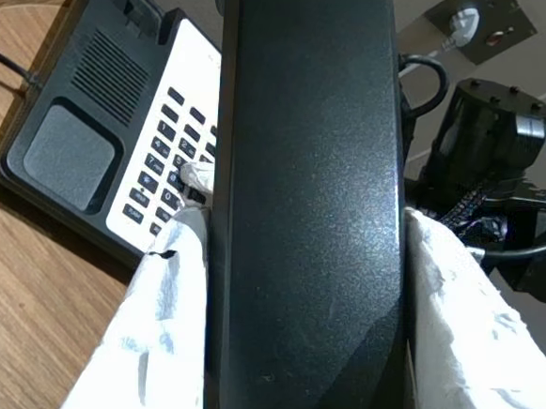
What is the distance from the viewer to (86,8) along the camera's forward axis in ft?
1.357

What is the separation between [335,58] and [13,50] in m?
0.337

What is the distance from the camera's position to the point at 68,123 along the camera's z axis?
37.9 centimetres

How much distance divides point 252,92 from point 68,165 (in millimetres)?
284

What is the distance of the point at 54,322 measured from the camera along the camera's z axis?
1.174ft

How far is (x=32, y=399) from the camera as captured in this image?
0.326 meters

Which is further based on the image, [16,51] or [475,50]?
[475,50]

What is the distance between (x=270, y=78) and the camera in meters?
0.117

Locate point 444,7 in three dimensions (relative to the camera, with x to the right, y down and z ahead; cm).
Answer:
(20.6, -23.7, 76.5)

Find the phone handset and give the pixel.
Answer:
(307,146)

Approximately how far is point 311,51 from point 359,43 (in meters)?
0.010

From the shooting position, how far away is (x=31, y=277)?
356mm

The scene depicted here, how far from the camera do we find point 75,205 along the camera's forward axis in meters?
0.365

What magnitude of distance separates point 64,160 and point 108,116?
0.158 ft

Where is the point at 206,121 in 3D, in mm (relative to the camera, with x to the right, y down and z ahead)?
(-51, -62, 469)

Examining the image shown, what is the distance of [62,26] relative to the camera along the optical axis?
16.20 inches

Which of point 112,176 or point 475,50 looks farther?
point 475,50

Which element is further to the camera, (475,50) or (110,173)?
(475,50)
